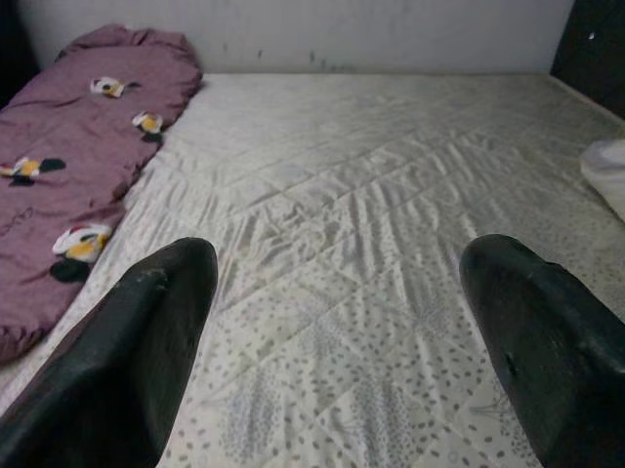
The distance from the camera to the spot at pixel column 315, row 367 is 48.7 centimetres.
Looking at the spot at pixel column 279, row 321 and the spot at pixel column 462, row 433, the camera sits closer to the spot at pixel column 462, row 433.
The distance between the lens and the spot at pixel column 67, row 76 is 118.9 centimetres.
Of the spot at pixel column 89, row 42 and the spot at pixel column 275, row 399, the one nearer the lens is the spot at pixel column 275, row 399.
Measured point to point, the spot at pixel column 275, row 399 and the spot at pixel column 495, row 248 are 41.7 centimetres apart.
